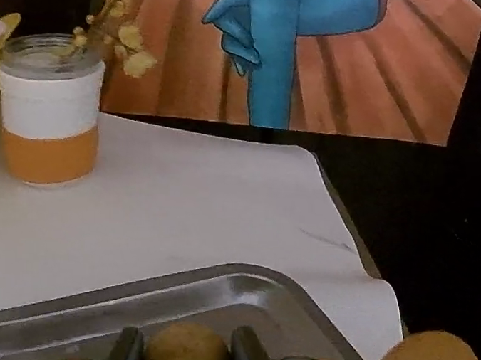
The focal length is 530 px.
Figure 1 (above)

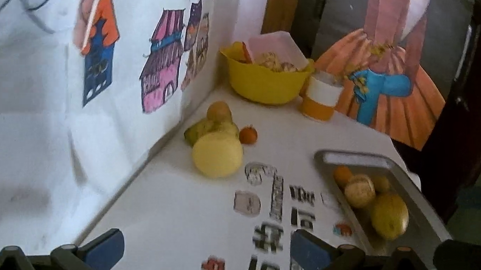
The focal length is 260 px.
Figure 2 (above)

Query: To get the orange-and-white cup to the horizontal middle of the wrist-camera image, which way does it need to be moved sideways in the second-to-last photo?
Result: right
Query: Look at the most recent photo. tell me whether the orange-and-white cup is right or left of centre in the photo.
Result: right
